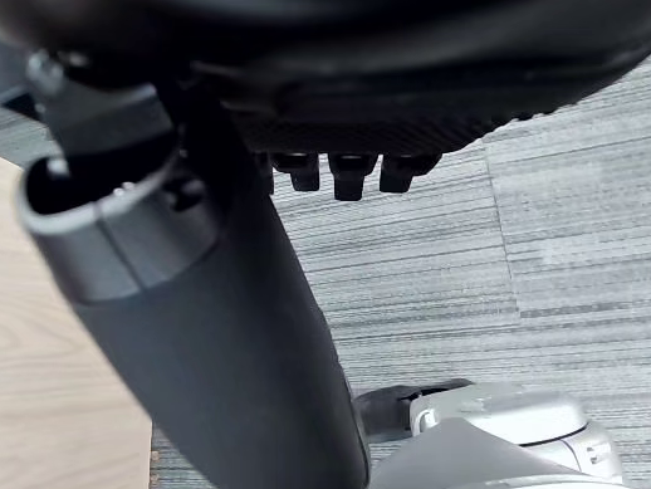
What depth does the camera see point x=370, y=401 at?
Around 21.2 inches.
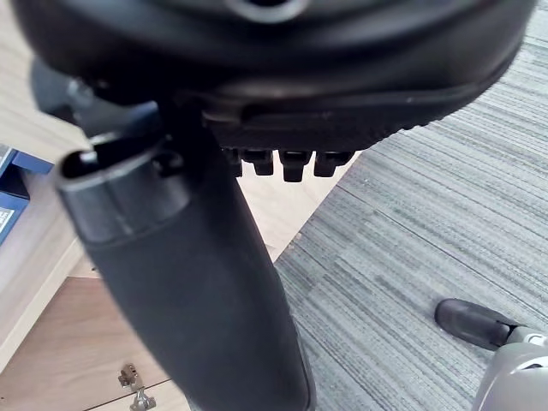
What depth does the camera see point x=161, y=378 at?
Around 23.1 inches.
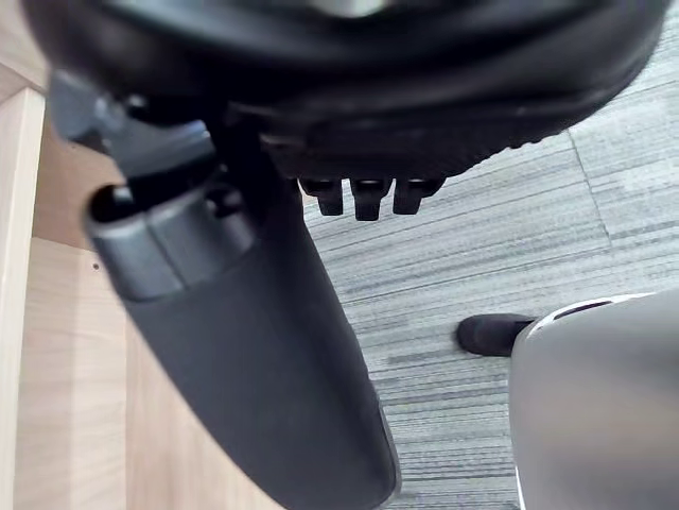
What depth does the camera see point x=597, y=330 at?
Around 6.2 inches.
